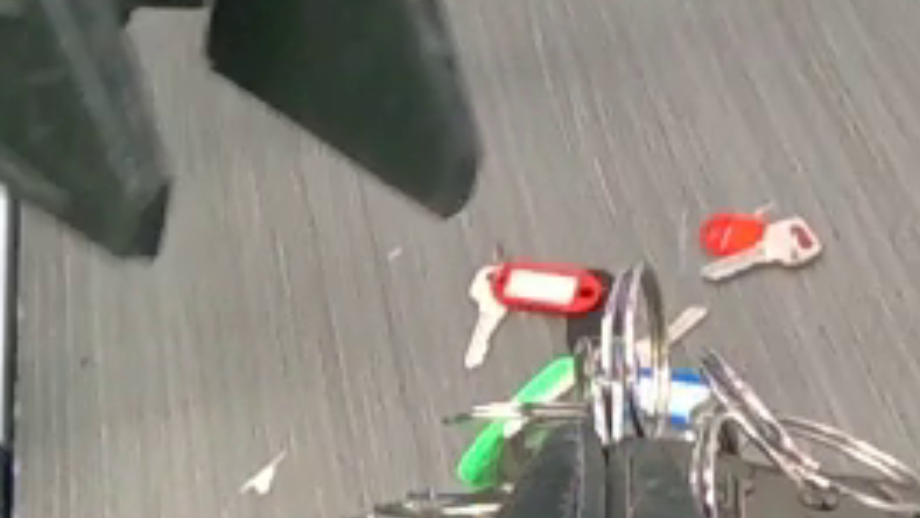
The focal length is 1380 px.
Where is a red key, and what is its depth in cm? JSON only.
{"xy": [529, 285], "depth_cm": 59.2}
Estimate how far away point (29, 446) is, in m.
0.56
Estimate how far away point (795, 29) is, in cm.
69.2
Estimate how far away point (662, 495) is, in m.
0.12
